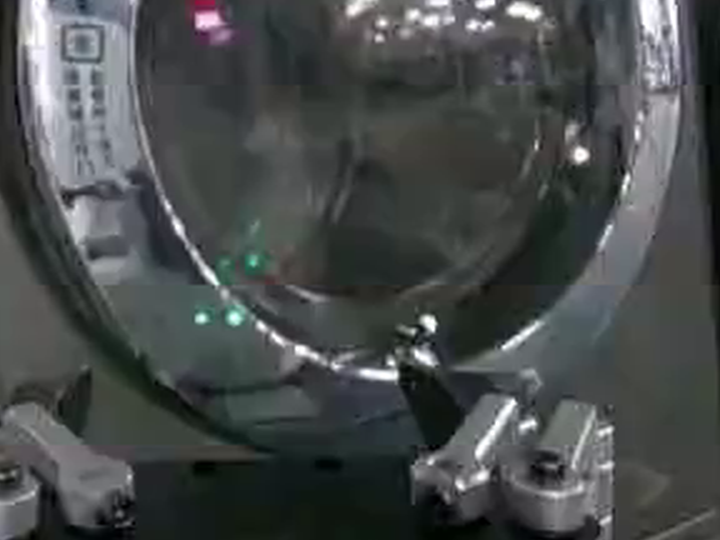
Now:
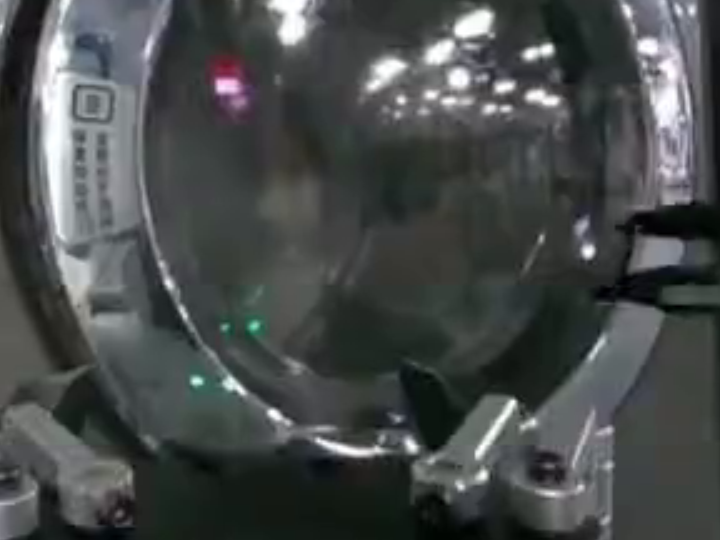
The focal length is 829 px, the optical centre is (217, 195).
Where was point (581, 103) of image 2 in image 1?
[564, 12]
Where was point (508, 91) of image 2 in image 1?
[490, 5]
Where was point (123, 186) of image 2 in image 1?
[121, 127]
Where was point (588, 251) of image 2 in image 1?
[581, 155]
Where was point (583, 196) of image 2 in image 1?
[571, 107]
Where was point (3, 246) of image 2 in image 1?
[0, 200]
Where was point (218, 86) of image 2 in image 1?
[199, 21]
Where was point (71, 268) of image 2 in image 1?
[74, 217]
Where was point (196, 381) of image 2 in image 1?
[200, 318]
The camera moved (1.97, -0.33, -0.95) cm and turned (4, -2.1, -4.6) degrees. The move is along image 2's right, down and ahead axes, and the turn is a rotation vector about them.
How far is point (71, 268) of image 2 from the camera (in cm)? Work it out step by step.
In image 1: (74, 217)
Lens distortion: small
Corrected for the turn = (74, 217) rotated by (-4, 2.1, 4.6) degrees = (101, 264)
Shift in x = 101 − 71 = 30 px
Pixels from centre = 101 − 217 = -116 px
Depth = (focal length × move right − pixels from centre × move ahead) / shift = (829 × 1.97 − (-116) × (-0.95)) / 30 = (1633.13 − 110.2) / 30 = 1522.93 / 30 = 50.8 cm
